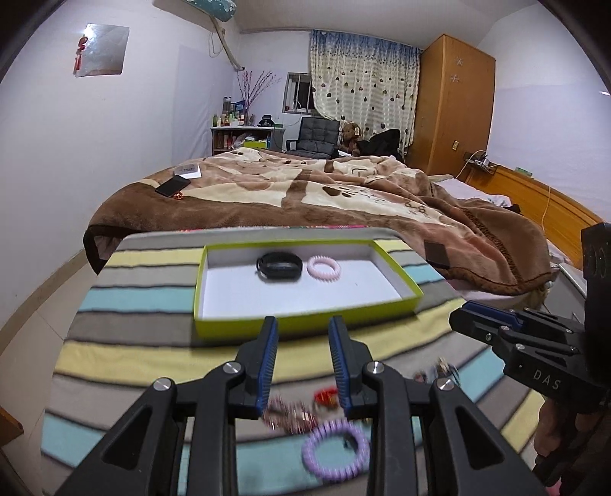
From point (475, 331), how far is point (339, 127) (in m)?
2.617

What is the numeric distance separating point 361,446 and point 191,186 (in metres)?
0.943

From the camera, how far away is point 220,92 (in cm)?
203.0

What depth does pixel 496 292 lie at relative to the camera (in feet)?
1.743

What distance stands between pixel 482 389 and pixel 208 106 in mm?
2784

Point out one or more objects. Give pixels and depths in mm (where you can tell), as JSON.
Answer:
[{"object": "pink bead bracelet", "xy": [290, 418]}, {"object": "purple coil hair tie", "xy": [335, 450]}, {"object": "striped cloth", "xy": [134, 298], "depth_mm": 251}, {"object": "brown blanket", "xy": [306, 187], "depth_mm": 922}, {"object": "pink coil hair tie", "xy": [324, 268]}, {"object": "black wristband", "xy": [279, 266], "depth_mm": 321}]

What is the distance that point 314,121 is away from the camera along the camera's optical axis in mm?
2281

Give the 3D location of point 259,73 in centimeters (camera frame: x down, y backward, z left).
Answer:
(-228.2, -211.5, 51.0)

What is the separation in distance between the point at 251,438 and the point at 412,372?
6.86 inches

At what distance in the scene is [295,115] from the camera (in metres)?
2.375

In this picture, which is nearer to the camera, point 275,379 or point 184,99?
point 275,379

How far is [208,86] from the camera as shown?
179.2 centimetres

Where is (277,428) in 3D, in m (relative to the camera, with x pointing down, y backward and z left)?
(0.136, -0.157, 0.021)

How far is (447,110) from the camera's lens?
4.514 ft

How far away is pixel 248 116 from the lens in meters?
2.359

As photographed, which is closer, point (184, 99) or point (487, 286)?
point (487, 286)

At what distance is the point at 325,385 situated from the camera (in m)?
0.198

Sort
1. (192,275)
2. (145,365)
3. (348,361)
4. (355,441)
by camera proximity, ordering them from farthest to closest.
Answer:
(192,275) > (145,365) > (355,441) > (348,361)
